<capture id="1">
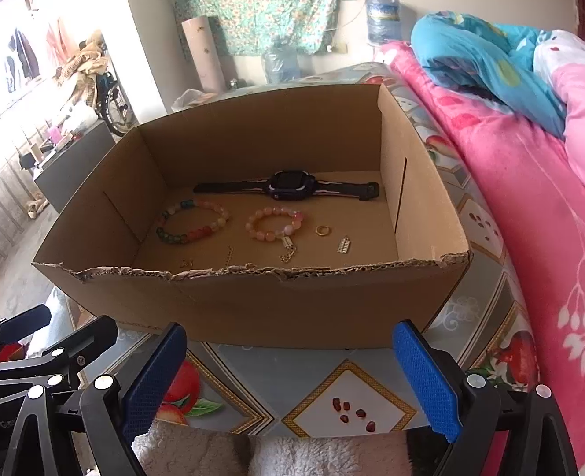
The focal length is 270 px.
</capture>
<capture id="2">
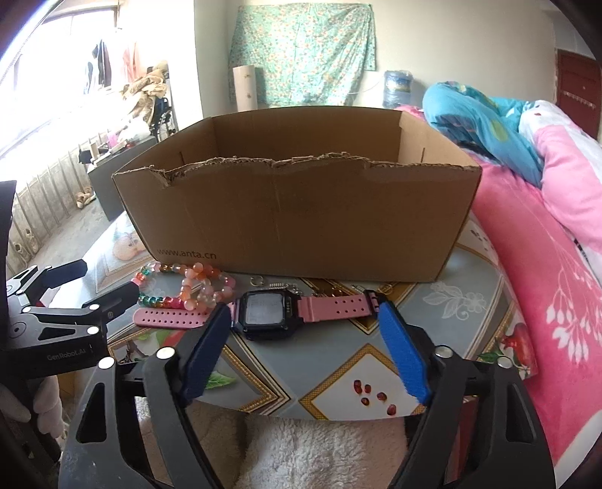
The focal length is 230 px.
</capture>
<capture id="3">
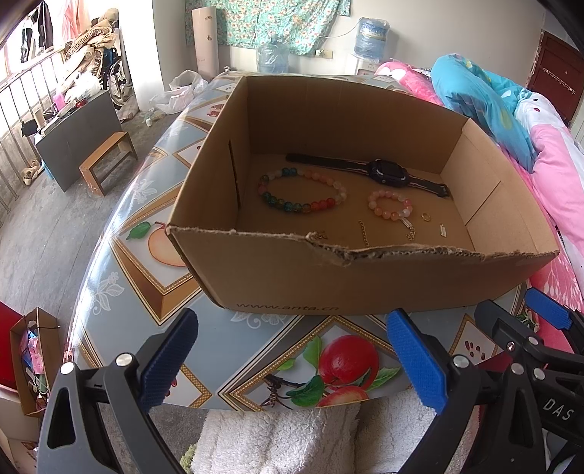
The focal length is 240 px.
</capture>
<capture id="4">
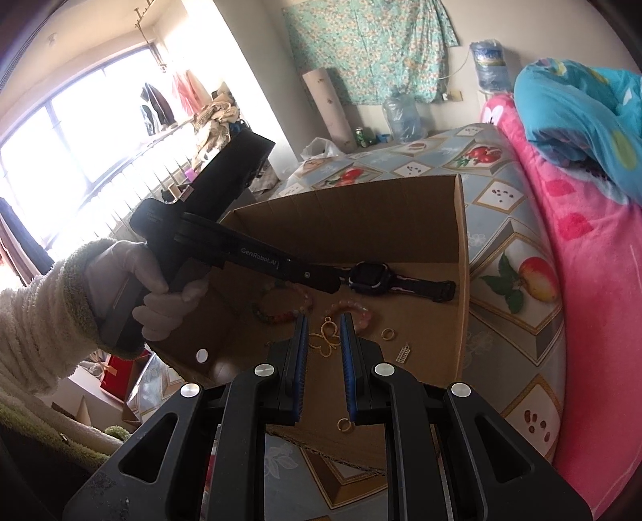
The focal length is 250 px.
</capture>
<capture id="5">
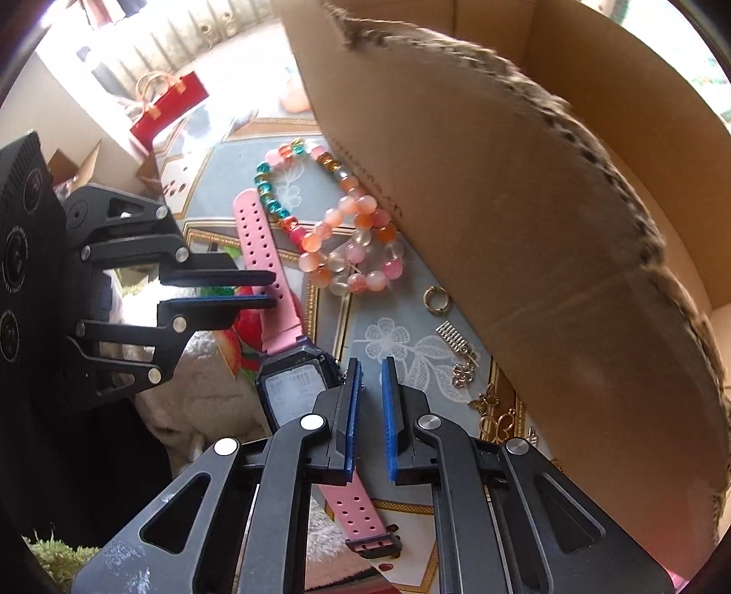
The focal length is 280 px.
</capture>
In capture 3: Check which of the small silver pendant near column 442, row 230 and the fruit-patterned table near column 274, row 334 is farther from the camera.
the small silver pendant
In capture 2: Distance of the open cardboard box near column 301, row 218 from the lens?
164 millimeters
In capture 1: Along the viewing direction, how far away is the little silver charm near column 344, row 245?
222 millimeters
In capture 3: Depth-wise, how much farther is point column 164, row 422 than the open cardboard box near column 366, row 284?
282 millimeters
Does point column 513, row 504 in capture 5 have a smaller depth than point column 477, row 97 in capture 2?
yes
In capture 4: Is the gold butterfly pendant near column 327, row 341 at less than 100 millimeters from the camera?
no
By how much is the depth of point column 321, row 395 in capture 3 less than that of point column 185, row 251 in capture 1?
105 millimeters
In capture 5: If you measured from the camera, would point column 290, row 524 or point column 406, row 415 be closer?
point column 290, row 524
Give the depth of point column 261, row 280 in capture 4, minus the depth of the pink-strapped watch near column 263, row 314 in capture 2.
184 millimeters
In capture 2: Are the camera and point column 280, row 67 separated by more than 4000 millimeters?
no
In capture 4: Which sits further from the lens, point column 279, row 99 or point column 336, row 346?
point column 279, row 99
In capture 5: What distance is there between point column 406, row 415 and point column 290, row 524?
48 millimeters
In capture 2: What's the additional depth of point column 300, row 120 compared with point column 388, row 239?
94 millimeters
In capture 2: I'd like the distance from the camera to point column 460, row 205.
135 millimeters
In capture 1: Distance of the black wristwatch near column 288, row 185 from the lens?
267 millimeters
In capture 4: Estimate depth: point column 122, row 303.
164 millimeters
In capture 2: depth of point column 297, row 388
141 millimeters
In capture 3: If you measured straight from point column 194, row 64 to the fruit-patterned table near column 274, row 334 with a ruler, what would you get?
2123 millimeters
